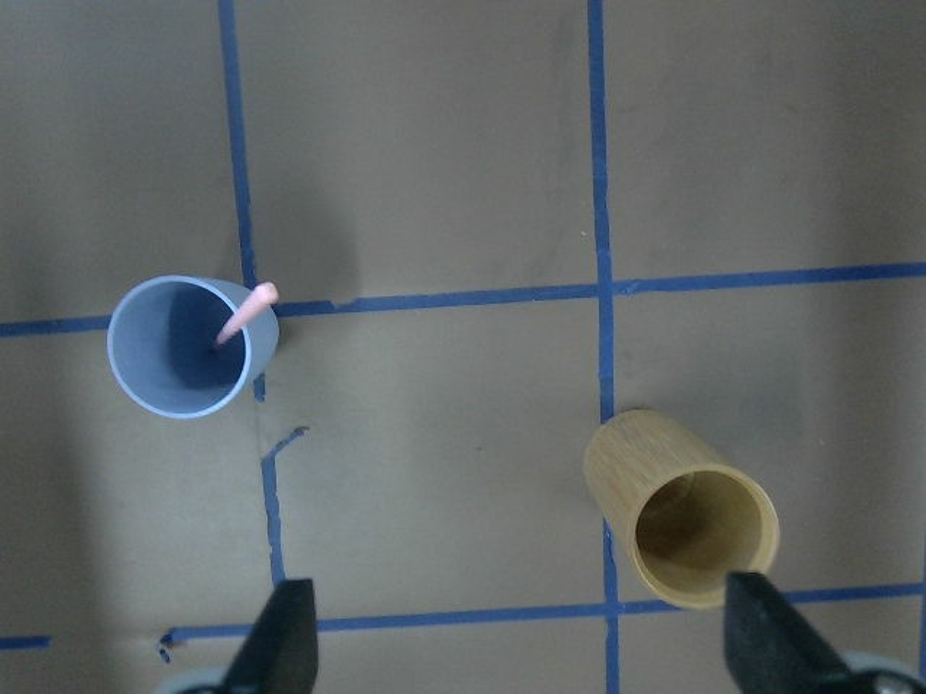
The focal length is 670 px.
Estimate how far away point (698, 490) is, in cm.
45.2
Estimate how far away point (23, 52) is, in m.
0.45
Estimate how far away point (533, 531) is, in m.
0.49
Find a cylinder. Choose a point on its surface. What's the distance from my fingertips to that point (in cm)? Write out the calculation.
Where the fingertips would meet: at (515, 589), depth: about 16.0 cm
Cylinder: at (689, 519), depth: about 44.7 cm
Forward = object depth - fingertip depth = 44.7 - 16.0 = 28.7 cm
Right of the fingertips: about 13.7 cm
Down from the fingertips: about 5.7 cm
Straight-line distance = sqrt(forward^2 + right^2 + down^2) = sqrt(28.7^2 + 13.7^2 + 5.7^2) = 32.3 cm
